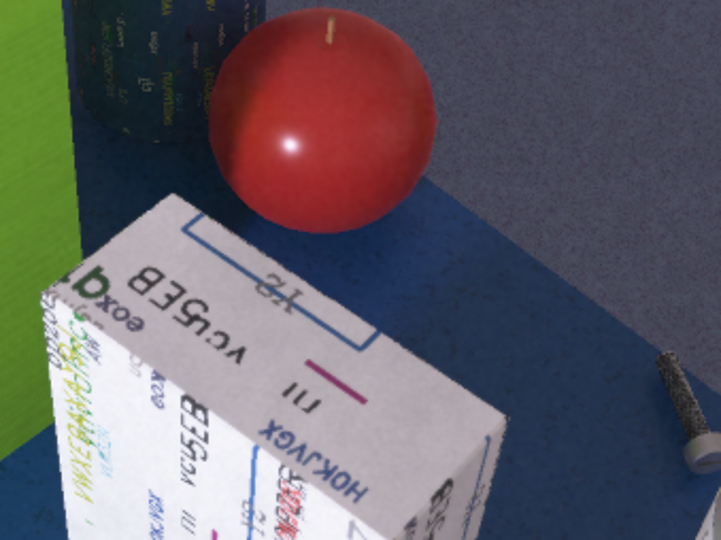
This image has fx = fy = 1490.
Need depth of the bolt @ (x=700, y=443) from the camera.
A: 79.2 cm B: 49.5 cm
B: 49.5 cm
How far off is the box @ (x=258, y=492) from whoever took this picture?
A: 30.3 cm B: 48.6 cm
A: 30.3 cm
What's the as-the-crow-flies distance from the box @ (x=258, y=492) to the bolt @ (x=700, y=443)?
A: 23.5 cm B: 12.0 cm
A: 23.5 cm
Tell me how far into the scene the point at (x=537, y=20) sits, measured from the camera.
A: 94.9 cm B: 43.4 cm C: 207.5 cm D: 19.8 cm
C: 207.5 cm
